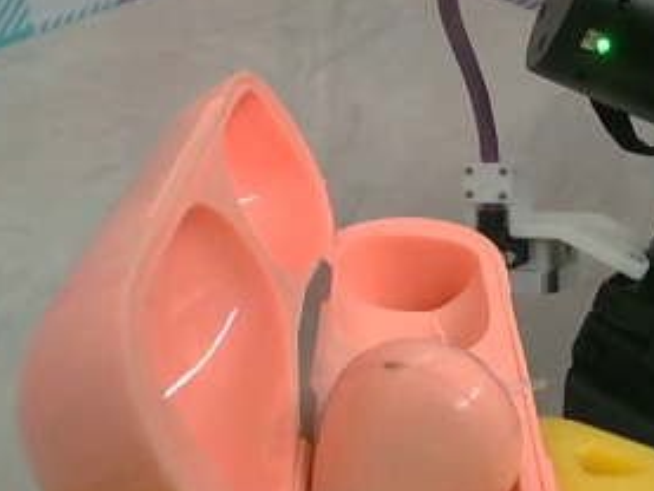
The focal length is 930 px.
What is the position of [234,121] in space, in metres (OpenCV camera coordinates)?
(-0.009, -0.013, 0.093)

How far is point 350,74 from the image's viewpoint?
680mm

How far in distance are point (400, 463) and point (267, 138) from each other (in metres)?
0.046

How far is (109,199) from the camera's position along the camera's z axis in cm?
54.7

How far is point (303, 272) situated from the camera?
0.303 feet

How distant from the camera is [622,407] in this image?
1.040ft

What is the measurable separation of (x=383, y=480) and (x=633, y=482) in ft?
0.073

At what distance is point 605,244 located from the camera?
331mm

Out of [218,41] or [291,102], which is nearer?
[291,102]

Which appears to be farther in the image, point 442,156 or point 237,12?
point 237,12

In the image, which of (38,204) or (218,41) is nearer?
(38,204)

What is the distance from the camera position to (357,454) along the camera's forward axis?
2.58 inches

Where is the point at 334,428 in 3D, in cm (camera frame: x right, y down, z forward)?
(0.1, 1.3, 6.8)

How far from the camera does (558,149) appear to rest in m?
0.608

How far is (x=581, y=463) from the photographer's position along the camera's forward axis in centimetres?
7.9

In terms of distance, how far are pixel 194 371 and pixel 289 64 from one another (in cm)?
63.5

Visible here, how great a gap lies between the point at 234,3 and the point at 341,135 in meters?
0.228

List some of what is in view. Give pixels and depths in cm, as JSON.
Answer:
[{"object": "coral-pink rounded plastic charging case", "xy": [201, 359], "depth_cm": 7.0}]
